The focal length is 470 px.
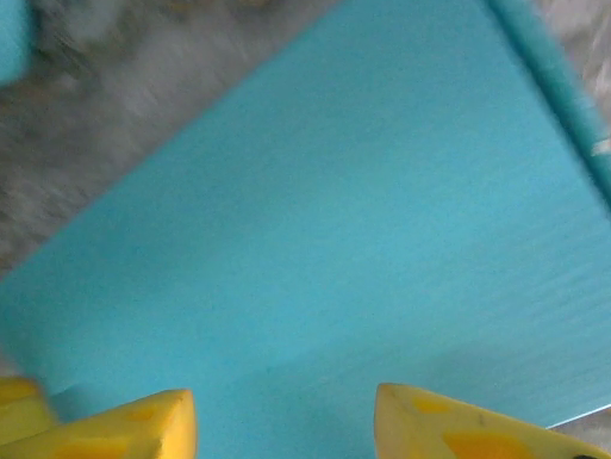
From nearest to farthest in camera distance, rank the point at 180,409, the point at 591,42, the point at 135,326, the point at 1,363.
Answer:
the point at 180,409 < the point at 591,42 < the point at 135,326 < the point at 1,363

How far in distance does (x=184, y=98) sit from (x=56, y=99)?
4.9 cm

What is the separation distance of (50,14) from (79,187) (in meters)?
0.06

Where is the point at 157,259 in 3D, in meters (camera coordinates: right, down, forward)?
(-0.047, 0.009, 0.145)

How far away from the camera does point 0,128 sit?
0.556 ft

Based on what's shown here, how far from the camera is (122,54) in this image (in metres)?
0.15

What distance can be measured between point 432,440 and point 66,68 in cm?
16.1

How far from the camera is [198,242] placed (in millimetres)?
142

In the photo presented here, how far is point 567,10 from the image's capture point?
0.13m

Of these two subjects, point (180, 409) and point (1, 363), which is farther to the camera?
point (1, 363)

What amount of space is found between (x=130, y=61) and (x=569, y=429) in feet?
0.68

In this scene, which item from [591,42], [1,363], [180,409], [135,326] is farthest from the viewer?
[1,363]

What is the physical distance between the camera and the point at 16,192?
0.583 ft

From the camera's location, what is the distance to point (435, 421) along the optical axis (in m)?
0.07

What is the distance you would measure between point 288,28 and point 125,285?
3.83 inches

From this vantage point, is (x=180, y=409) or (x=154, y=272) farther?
(x=154, y=272)

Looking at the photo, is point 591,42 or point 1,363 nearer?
point 591,42

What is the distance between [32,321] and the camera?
0.16 metres

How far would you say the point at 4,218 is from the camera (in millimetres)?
183

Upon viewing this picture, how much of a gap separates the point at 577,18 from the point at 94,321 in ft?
0.57

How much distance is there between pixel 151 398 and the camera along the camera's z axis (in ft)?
0.28

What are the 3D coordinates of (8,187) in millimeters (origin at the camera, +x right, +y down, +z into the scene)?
(-118, -17, 178)

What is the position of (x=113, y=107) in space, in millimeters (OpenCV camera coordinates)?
(-68, -43, 160)
